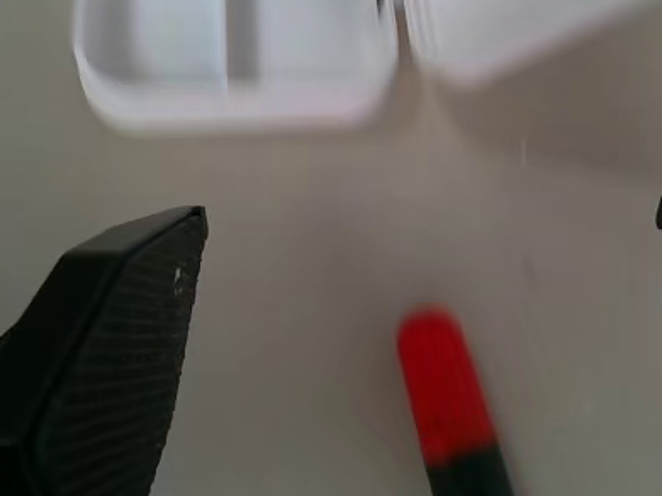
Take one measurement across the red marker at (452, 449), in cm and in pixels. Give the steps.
Actual span: about 2.0 cm
Endpoints: (424, 458), (495, 437)
Span in pixels = sqrt((495 - 424)^2 + (458 - 437)^2) = 74 px
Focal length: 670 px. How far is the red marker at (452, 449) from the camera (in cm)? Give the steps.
Depth = focal length * actual span / span in pixels = 670 * 2.0 / 74 = 18.1 cm
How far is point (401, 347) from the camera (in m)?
0.18
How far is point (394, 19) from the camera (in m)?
0.21
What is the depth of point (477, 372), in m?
0.18
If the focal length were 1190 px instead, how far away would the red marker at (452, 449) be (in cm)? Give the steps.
Depth = focal length * actual span / span in pixels = 1190 * 2.0 / 74 = 32.2 cm
